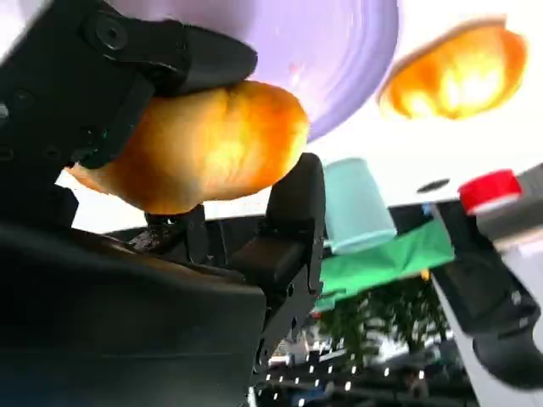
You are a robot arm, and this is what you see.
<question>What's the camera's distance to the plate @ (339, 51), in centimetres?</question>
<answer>roughly 21.3cm</answer>
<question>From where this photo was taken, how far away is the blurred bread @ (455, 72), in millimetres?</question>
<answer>roughly 230mm</answer>
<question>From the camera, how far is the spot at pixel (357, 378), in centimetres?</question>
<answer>roughly 505.5cm</answer>
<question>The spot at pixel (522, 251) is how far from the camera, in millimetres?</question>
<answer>roughly 1503mm</answer>
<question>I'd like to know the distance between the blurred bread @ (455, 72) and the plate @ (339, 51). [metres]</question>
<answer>roughly 0.086m</answer>
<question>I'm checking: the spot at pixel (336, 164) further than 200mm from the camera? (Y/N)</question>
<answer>Y</answer>
